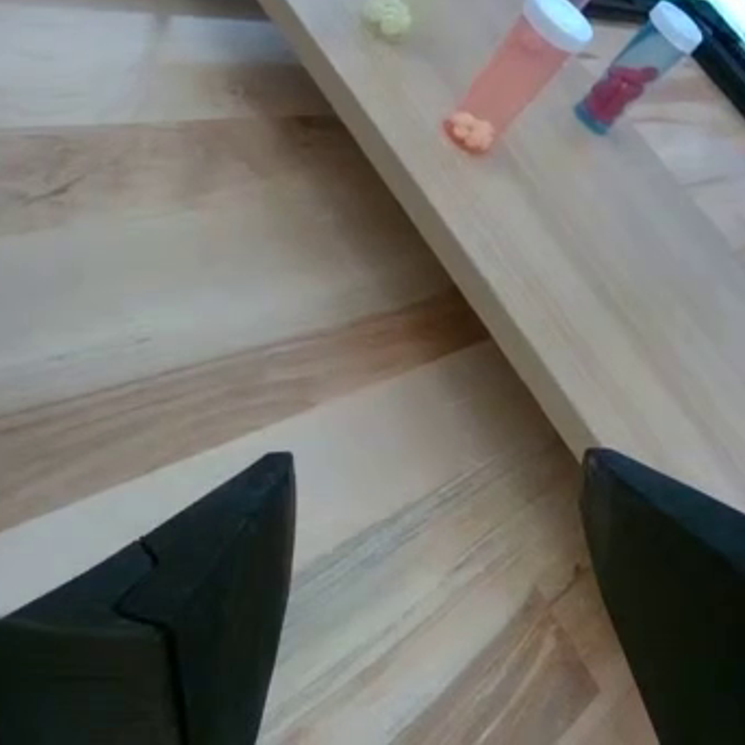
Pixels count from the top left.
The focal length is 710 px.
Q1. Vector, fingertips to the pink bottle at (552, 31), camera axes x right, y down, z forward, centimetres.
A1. [5.4, -13.7, 14.0]

